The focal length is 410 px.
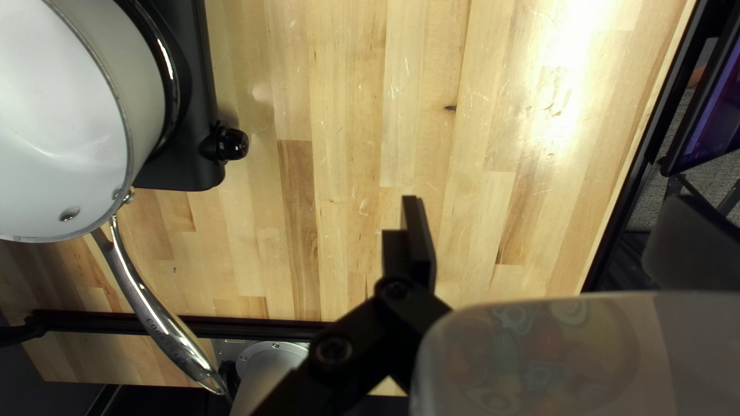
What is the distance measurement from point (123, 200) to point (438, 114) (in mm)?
275

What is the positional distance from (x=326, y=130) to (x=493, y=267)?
256 mm

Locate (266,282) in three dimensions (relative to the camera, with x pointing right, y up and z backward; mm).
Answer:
(-129, -87, -515)

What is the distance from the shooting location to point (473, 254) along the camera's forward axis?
0.483 metres

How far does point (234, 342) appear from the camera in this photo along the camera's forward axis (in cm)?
56.4

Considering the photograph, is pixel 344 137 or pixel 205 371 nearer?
pixel 205 371

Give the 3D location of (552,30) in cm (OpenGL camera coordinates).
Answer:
(15.7, 15.8, -35.3)

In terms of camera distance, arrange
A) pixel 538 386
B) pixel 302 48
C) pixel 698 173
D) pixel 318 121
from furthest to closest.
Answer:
pixel 698 173
pixel 318 121
pixel 302 48
pixel 538 386

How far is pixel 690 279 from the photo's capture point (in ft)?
0.422

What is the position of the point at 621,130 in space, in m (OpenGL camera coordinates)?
(0.245, 0.080, -0.399)

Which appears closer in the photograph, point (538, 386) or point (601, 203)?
point (538, 386)

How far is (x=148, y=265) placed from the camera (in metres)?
0.507

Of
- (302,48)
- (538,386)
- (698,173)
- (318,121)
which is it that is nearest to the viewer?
(538,386)

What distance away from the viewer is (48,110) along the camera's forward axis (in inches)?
12.48

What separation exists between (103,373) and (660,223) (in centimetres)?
73.6

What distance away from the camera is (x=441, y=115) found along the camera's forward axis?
15.59 inches

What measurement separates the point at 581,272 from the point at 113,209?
48.4 cm

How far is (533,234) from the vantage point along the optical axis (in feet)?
1.529

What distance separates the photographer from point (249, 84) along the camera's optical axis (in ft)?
1.267

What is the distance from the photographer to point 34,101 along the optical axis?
31.3 centimetres

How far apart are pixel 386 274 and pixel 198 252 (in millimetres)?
435

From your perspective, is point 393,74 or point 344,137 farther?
point 344,137

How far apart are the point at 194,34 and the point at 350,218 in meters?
0.234
